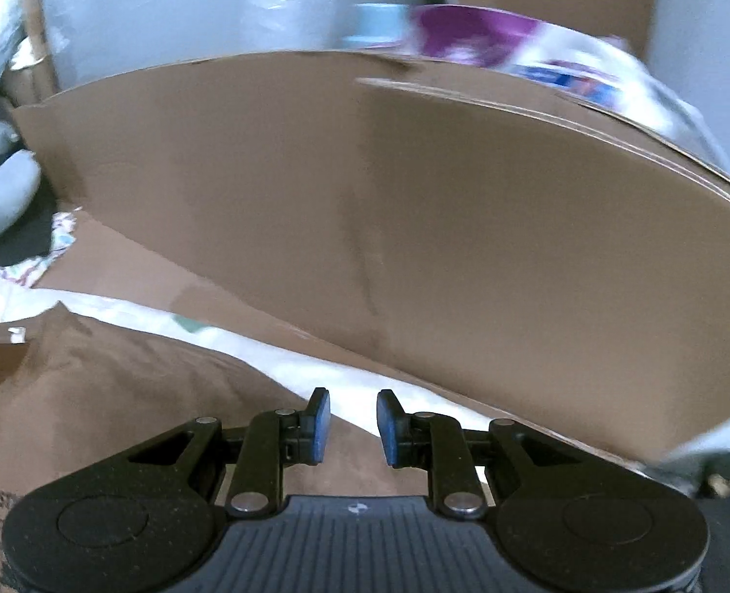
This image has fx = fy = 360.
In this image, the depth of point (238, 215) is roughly 26.0 cm.
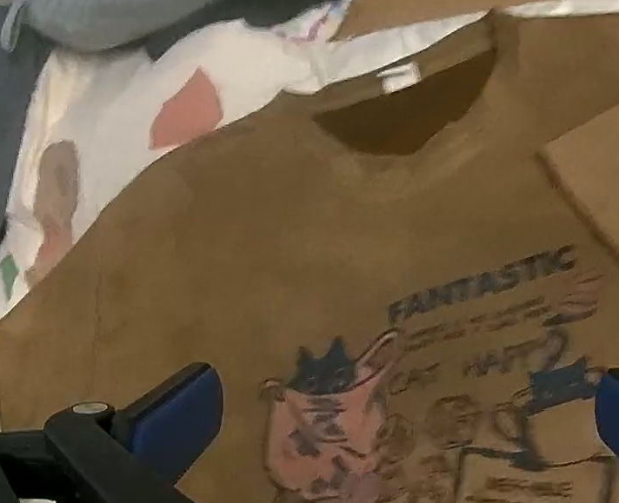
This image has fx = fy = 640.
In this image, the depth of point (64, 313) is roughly 53.3 cm.
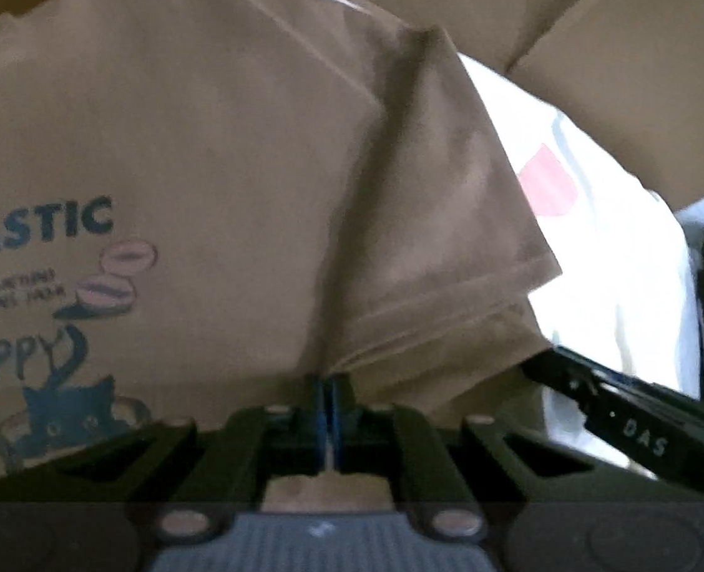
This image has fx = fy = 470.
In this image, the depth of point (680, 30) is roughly 21.6 cm.
